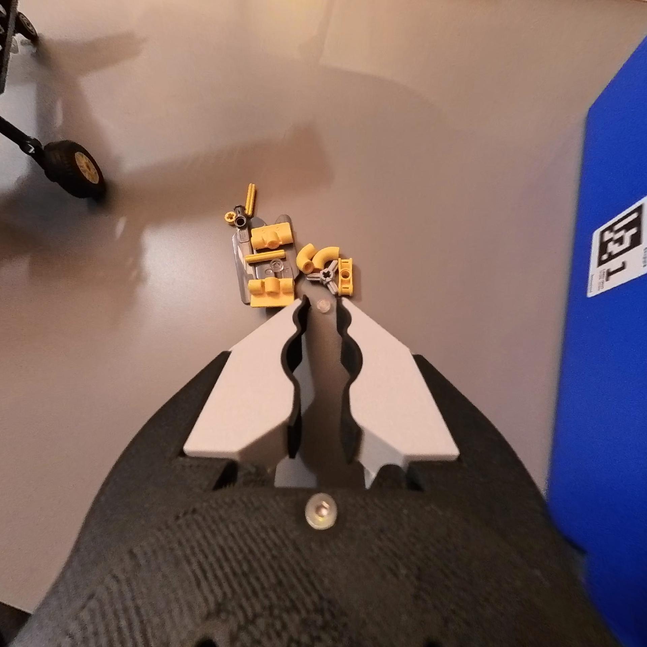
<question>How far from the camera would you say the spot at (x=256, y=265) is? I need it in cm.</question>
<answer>Approximately 16.3 centimetres</answer>
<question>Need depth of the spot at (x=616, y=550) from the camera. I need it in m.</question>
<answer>Approximately 0.091 metres</answer>
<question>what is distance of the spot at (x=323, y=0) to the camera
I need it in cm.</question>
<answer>Approximately 22.9 centimetres</answer>
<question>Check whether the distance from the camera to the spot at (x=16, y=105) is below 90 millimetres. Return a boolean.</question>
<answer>False</answer>
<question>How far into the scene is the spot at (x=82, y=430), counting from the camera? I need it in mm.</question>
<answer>Approximately 143 millimetres</answer>
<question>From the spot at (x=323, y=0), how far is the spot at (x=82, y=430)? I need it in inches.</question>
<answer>Approximately 14.3 inches</answer>
